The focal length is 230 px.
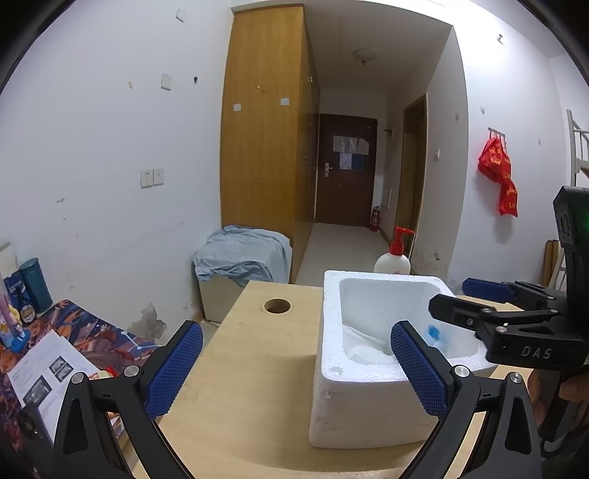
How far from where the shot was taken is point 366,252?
2927 mm

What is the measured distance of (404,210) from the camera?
279.3cm

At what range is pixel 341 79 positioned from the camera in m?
2.76

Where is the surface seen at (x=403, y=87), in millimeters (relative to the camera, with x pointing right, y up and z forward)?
(1521, 2389, 2270)

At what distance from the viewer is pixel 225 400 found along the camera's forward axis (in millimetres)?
268

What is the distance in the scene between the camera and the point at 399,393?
143 mm

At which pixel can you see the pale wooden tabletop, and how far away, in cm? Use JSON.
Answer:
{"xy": [250, 368], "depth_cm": 33.2}

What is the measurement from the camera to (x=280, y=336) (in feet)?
1.34

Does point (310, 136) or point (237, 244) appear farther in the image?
point (310, 136)

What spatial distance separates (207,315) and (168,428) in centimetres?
137.2

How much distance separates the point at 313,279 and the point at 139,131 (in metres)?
1.89

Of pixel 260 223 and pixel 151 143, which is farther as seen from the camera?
pixel 260 223

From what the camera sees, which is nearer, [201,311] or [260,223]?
[201,311]

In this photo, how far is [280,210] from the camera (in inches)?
65.26

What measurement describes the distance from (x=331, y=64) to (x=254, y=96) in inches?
72.89

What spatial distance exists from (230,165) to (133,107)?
0.96 meters

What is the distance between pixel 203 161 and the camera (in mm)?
1340

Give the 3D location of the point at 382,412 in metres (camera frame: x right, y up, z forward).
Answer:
(0.077, -0.139, 0.156)
